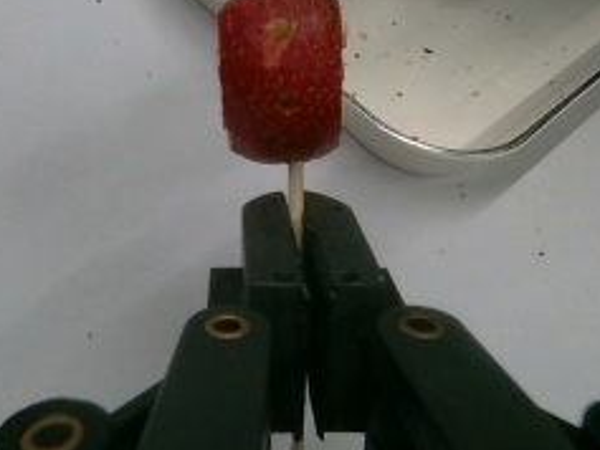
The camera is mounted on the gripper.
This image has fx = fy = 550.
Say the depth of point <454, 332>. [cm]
7.0 cm

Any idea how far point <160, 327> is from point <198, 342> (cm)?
6.7 cm

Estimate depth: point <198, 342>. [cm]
6.6 cm

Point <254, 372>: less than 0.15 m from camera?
Yes

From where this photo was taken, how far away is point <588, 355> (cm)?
14.6 cm

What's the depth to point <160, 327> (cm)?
12.9 cm

